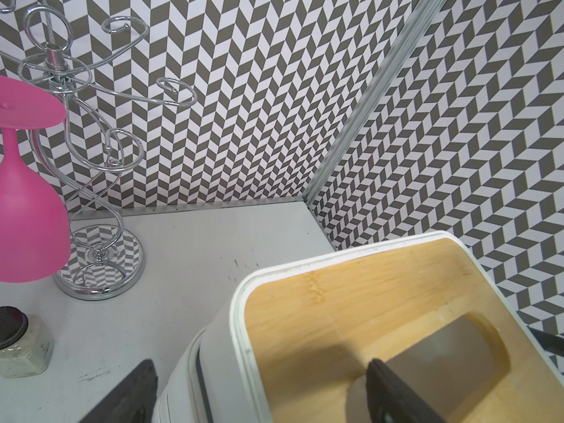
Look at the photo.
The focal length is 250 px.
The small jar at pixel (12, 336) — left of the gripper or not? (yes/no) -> Yes
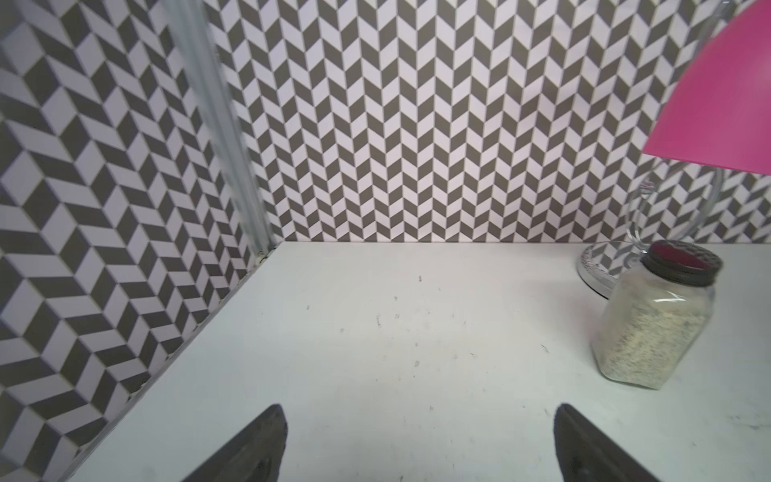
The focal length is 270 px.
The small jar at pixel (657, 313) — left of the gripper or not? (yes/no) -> No
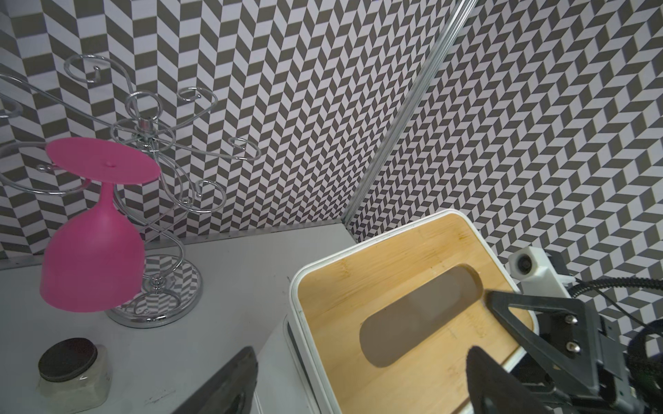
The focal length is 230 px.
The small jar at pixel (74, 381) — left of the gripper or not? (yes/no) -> Yes
